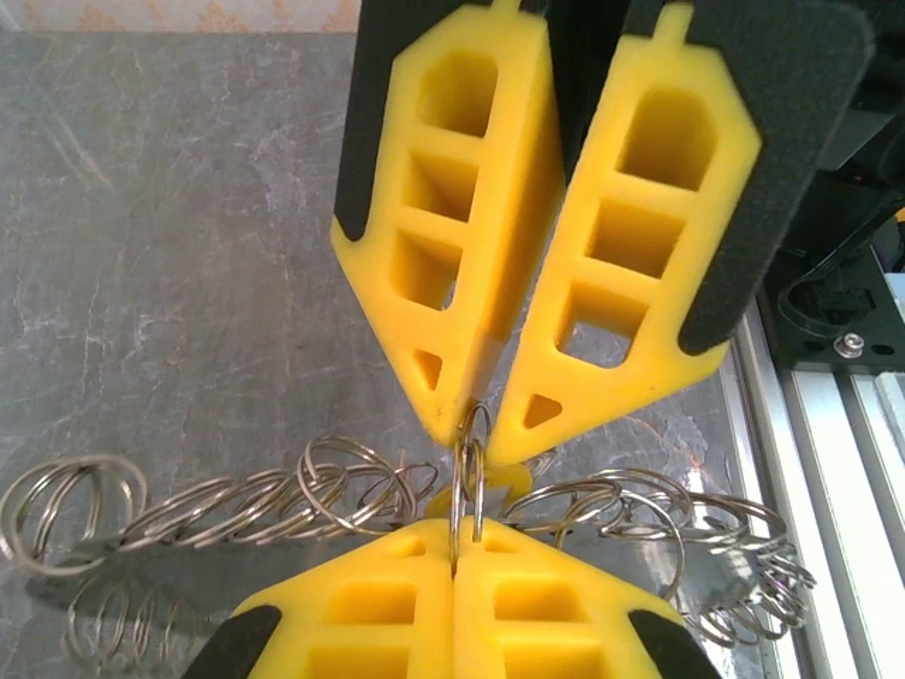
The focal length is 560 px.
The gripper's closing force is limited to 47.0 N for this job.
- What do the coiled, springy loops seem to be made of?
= Shiny metal wire
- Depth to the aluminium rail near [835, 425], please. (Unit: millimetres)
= 280
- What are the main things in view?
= Yellow and black gripper fingers, coiled metal wire, a grey surface, metal rails, a black bracket
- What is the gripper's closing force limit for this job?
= The closing force is limited to 47.0 N.
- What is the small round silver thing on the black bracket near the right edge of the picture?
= A screw
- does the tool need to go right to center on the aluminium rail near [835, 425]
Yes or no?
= Yes
